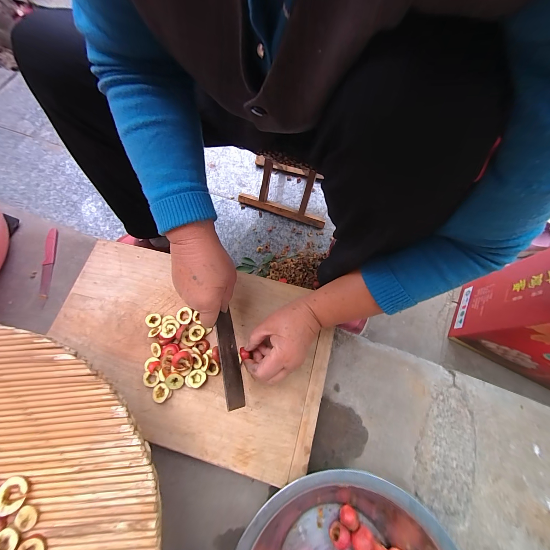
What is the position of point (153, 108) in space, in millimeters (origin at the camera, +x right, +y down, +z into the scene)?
(-134, -183, 262)

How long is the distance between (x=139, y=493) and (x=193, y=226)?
0.291 meters

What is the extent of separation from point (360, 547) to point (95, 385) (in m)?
0.390

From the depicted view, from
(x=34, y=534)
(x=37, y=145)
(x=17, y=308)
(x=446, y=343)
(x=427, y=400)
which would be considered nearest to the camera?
(x=34, y=534)

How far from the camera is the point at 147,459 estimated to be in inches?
10.18

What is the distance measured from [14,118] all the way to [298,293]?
1.391 m

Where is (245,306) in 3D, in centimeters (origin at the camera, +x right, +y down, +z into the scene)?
(-5.0, 5.4, 40.5)

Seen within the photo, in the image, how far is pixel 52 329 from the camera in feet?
1.314

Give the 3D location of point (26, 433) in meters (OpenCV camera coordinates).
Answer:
(-0.275, 0.176, 0.264)

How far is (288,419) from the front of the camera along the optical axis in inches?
13.82

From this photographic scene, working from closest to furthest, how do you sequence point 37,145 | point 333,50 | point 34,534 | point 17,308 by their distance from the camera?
point 333,50 → point 34,534 → point 17,308 → point 37,145

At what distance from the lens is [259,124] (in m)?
0.259

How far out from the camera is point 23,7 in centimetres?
123.9

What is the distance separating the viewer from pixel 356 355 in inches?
16.00

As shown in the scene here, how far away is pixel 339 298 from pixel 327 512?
0.998 feet

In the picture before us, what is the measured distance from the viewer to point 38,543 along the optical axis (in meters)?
0.228

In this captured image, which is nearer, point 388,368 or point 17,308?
point 388,368

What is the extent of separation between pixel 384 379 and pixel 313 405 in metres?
0.130

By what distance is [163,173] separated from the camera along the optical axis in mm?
273

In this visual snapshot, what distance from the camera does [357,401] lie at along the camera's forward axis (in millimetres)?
382

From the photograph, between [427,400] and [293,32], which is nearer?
[293,32]

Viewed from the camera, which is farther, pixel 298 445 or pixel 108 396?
pixel 298 445

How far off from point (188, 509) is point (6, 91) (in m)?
1.652
